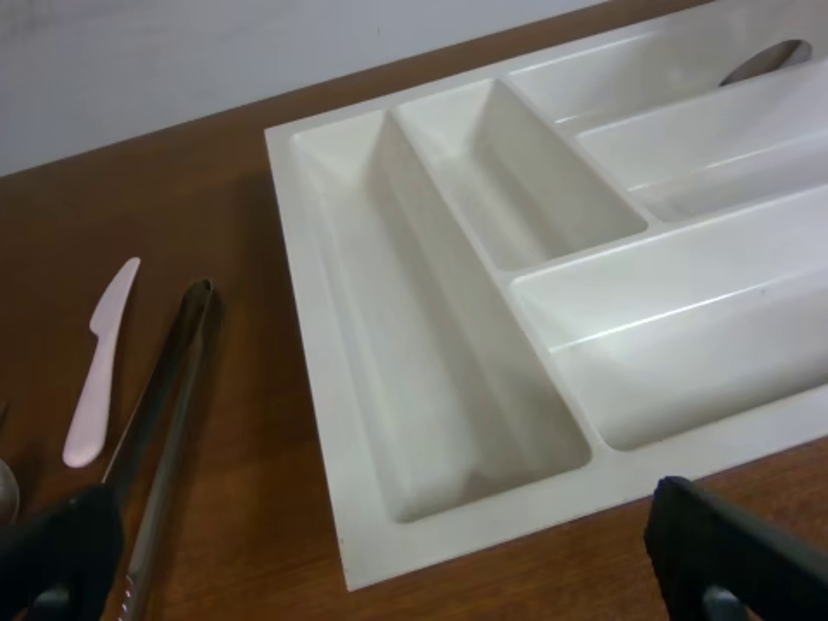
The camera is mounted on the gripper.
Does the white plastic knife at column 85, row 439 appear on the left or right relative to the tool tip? left
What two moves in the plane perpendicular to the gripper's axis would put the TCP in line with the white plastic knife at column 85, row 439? left 159 millimeters, then down 116 millimeters
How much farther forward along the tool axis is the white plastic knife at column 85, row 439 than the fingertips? 162 millimeters
